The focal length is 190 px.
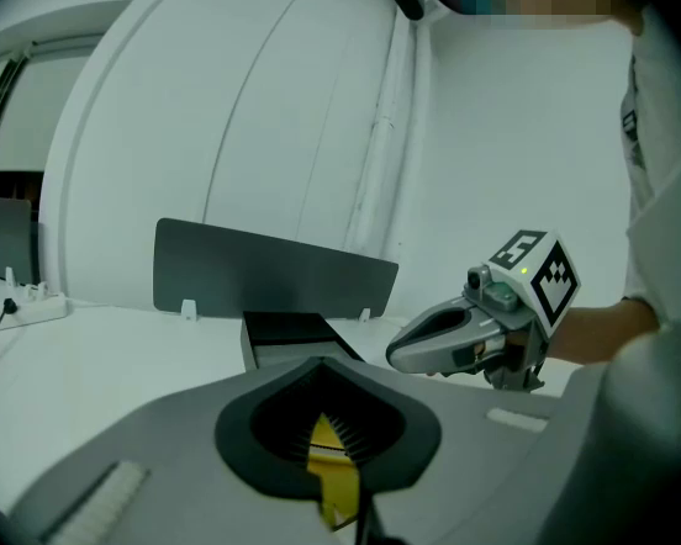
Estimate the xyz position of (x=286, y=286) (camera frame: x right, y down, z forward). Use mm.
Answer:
(-153, 41, 516)

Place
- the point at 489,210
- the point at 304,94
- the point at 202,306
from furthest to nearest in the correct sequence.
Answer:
the point at 489,210 > the point at 304,94 > the point at 202,306

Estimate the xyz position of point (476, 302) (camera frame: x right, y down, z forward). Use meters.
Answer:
(0.144, 0.032, 0.175)

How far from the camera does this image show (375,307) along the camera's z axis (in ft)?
2.471

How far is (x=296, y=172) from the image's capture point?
1.823ft

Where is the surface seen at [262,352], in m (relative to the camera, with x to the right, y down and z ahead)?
(-0.138, 0.145, 0.302)

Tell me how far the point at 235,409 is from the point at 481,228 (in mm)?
949

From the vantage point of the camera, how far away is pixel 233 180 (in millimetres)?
459

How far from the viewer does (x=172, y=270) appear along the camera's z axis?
33.7 cm

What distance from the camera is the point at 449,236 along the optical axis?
2.624 feet

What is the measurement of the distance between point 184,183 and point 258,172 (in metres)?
0.221

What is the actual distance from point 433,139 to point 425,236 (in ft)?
1.843

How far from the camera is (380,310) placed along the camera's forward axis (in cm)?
77.7

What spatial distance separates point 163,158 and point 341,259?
2.000ft

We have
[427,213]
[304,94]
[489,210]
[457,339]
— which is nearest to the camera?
[457,339]

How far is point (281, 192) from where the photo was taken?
0.550 metres

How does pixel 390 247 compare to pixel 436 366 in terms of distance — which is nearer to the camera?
pixel 436 366

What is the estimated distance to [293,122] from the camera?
49.6 centimetres

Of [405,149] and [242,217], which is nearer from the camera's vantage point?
[242,217]

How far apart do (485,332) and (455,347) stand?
0.091 feet

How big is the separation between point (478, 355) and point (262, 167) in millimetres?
641

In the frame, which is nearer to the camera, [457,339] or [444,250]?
[457,339]

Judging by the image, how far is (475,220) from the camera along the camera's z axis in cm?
72.1
